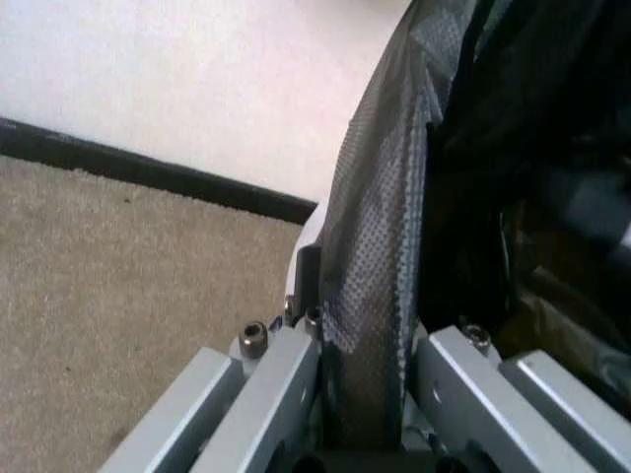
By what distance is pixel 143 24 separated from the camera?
1.290 ft

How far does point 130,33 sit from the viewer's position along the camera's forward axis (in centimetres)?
39.7

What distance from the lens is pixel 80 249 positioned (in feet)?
1.512

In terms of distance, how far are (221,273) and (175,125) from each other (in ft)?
0.637

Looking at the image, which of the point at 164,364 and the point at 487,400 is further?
the point at 164,364

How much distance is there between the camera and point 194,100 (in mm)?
473

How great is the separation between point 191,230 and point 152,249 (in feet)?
0.234

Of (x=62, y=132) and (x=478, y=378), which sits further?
(x=62, y=132)

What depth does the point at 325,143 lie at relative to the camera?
566 mm

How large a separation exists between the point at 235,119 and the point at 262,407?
485 mm

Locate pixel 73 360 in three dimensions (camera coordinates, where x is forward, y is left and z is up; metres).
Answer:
(0.397, 0.301, -0.115)

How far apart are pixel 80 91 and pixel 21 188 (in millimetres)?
144

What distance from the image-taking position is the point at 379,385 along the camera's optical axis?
3.18 inches

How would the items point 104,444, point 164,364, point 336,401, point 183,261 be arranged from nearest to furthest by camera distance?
point 336,401 < point 104,444 < point 164,364 < point 183,261

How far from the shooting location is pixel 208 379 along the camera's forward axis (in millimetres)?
75

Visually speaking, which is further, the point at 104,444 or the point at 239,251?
the point at 239,251

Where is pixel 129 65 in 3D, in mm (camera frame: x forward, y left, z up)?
(424, 246, 174)

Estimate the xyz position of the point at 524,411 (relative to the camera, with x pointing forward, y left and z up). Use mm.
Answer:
(63, -42, -26)

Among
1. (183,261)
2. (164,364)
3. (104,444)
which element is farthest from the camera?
(183,261)

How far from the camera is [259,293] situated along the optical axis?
56.8 centimetres

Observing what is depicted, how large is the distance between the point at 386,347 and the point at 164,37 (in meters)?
0.446

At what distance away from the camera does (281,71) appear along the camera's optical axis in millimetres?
467

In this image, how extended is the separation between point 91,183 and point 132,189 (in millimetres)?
59
